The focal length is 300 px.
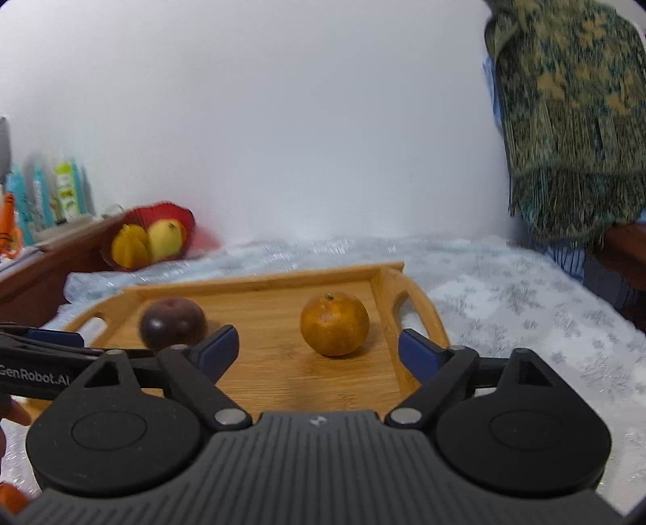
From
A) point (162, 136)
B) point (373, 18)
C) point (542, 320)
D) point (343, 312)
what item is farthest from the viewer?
point (162, 136)

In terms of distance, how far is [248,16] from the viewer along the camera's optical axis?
0.506 meters

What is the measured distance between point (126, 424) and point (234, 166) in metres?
0.655

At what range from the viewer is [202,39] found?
53.0cm

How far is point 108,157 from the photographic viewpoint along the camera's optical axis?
0.652 meters

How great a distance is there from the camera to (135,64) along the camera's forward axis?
1.820ft

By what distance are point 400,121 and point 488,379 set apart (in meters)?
0.596

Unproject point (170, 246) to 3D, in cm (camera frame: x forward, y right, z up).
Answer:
(51.5, -28.2, 2.2)

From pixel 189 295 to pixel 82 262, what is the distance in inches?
13.74

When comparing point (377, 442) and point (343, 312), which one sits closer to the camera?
point (377, 442)

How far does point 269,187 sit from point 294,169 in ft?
0.230

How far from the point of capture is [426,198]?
61.6 cm

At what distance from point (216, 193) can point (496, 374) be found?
680 mm

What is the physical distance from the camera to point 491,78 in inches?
18.94

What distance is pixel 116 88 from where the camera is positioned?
580mm

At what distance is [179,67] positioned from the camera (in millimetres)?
558

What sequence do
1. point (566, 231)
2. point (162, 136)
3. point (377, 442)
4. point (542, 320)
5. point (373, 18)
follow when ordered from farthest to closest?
point (162, 136)
point (373, 18)
point (566, 231)
point (542, 320)
point (377, 442)

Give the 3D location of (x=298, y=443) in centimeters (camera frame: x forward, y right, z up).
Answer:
(4.9, -0.4, -3.5)

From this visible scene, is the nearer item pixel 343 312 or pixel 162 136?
pixel 343 312

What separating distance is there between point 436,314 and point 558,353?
0.414 feet

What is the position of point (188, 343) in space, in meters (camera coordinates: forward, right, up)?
(0.232, -0.113, -0.073)

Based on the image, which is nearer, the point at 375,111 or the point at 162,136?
the point at 375,111

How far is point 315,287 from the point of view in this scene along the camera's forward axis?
34.3cm
